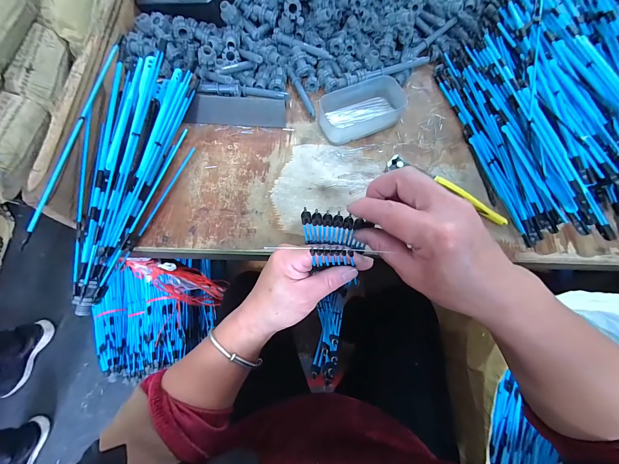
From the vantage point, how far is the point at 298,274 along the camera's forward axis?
0.824 feet

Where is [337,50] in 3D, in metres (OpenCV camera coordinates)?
(0.042, -0.278, 0.434)

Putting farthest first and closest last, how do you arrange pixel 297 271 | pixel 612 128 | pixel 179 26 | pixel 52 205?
pixel 179 26
pixel 612 128
pixel 52 205
pixel 297 271

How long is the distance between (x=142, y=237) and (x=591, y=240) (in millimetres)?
566

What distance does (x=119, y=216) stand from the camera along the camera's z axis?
0.32 meters

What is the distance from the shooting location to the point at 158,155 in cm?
35.4

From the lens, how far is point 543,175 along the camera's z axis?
1.123 ft

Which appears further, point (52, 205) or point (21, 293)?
point (21, 293)

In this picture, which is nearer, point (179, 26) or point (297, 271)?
point (297, 271)

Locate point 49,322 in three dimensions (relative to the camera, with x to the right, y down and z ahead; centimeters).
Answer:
(-95.7, 33.4, 104.4)

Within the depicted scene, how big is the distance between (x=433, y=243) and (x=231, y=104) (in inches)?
13.81

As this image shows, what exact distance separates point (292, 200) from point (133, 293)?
2.092 ft

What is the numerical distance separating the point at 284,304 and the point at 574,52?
48.3cm

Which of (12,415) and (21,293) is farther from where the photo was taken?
(21,293)

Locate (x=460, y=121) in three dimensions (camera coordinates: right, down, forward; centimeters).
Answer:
(22.5, -16.6, 42.7)

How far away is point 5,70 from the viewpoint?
114.4 centimetres

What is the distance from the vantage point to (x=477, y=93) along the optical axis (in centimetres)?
40.6

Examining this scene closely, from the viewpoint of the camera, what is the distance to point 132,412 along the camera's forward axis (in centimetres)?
23.8

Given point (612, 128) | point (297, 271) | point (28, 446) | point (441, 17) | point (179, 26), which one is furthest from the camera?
point (28, 446)

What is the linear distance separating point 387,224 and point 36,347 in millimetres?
1380

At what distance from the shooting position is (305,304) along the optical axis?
0.822ft

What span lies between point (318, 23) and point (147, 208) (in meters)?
0.37

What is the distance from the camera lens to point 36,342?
3.308 feet
